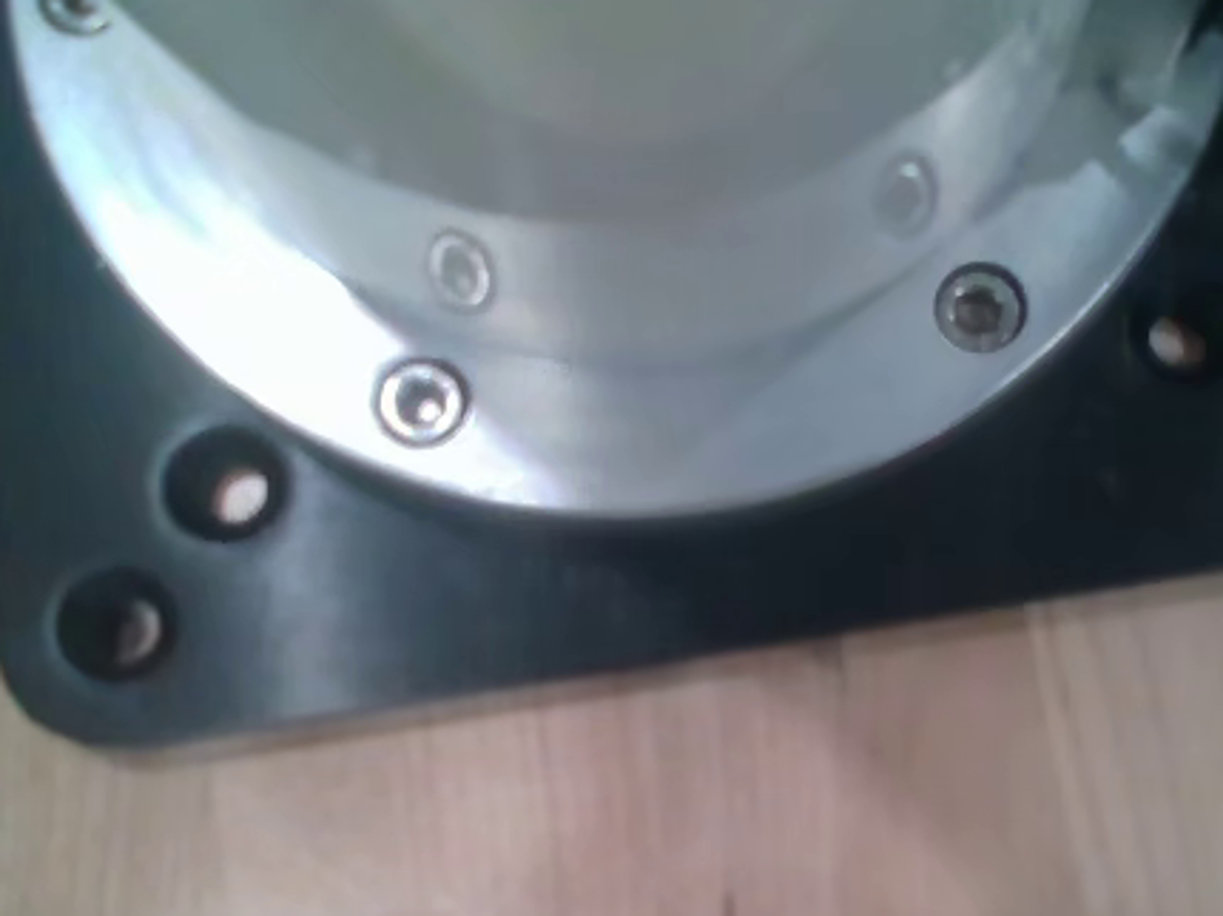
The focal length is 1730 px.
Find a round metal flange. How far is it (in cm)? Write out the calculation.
Pixel: (735, 354)
Edge pixels: (68, 201), (1105, 294)
Apparent size = √((1105 - 68)² + (294 - 201)²) = 1041 px
Actual size ≈ 9.9 cm
Depth = focal length · actual size / apparent size = 1730 · 9.9 / 1041 = 16.5 cm
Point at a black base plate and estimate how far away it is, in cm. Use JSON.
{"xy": [374, 598], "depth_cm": 17.3}
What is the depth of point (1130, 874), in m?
0.172
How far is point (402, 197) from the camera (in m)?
0.148
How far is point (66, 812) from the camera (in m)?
0.175
